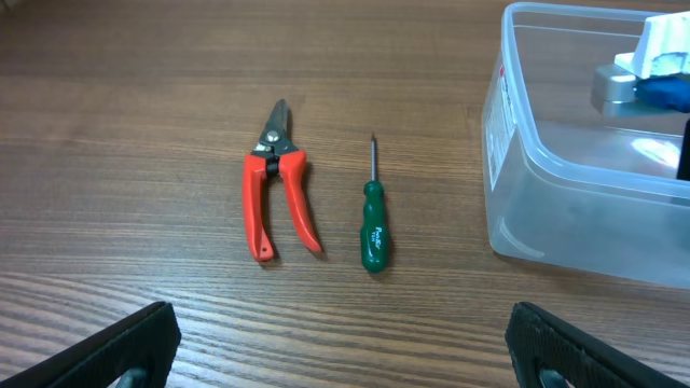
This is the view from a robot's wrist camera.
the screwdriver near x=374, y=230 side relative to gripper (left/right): right
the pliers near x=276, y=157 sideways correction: left: 56 millimetres
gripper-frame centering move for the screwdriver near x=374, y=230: right: 20 millimetres / down: 52 millimetres
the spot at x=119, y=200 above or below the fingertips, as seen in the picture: above
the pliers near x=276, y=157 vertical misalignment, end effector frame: down: 26 millimetres
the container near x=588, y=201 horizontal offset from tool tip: right: 119 millimetres
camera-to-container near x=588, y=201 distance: 169 millimetres
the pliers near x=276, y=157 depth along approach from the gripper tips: 199 millimetres
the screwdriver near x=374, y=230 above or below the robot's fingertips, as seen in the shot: above
